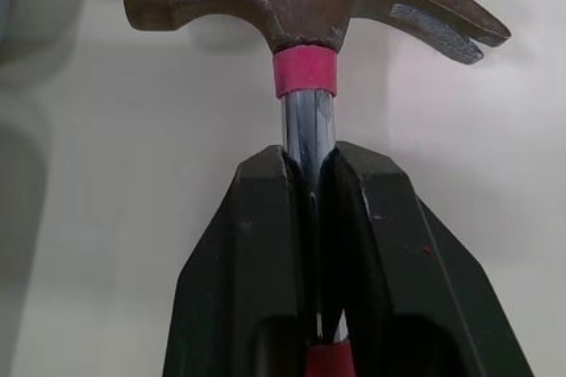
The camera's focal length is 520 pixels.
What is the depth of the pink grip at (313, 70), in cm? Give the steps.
Actual span ≈ 1.2 cm
Endpoints: (274, 71), (336, 70)
Apparent span = √((336 - 274)² + (71 - 70)²) = 62 px
Distance from the camera = focal length · actual span / apparent span = 520 · 1.2 / 62 = 10.1 cm
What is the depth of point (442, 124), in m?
0.117
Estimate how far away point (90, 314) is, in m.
0.110
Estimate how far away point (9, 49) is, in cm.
11.9
